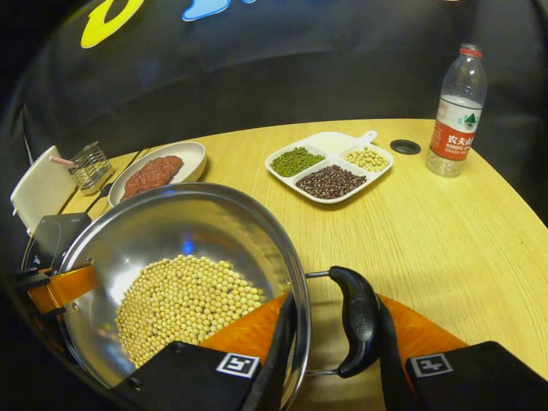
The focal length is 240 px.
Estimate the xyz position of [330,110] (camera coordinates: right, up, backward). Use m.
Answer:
(0.117, 0.246, -0.479)

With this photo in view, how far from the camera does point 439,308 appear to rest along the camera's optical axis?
0.141 m

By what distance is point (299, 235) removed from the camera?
0.244 meters

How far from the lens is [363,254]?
0.680 ft

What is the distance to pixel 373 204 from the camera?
256mm

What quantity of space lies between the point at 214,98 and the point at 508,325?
65.9 centimetres

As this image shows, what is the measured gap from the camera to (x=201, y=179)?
0.380 meters

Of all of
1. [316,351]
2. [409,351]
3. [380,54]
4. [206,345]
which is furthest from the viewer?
[380,54]

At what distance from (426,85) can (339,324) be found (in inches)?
22.07

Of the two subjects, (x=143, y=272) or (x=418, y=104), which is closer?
(x=143, y=272)

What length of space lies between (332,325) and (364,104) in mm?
498

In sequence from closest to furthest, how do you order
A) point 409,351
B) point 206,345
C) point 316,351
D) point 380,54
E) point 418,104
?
point 409,351, point 206,345, point 316,351, point 380,54, point 418,104

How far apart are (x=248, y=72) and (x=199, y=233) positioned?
411 mm

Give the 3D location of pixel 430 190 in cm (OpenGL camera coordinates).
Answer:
(20.0, 2.2, -25.1)

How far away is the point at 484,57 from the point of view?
0.264 m

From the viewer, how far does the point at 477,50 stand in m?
0.133

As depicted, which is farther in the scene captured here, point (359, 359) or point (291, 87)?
point (291, 87)

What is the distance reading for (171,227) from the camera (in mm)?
235

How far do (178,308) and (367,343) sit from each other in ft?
0.560

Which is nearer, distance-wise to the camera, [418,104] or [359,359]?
[359,359]

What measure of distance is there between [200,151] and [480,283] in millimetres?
475

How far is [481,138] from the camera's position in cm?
40.3

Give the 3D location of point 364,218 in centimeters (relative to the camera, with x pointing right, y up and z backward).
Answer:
(10.0, -1.7, -24.2)
